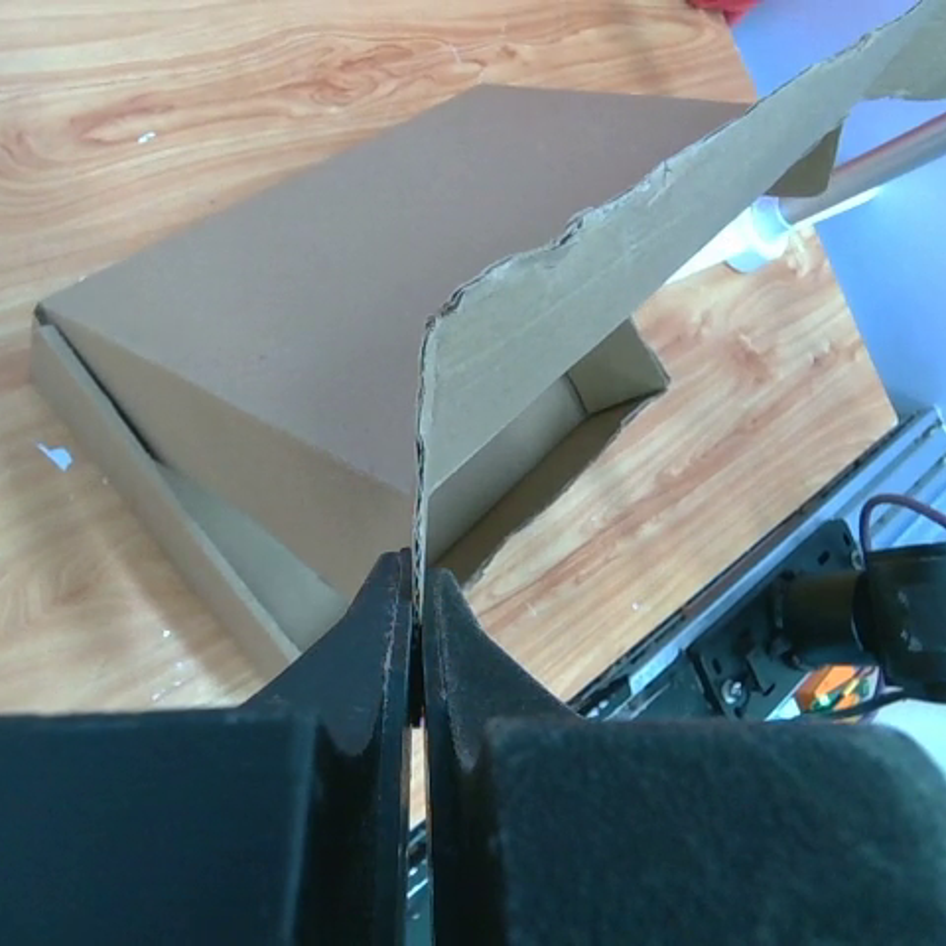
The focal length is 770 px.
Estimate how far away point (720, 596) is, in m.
0.503
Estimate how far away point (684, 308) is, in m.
0.541
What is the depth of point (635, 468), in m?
0.487
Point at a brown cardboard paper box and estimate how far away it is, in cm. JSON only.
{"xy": [284, 379], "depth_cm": 22.0}
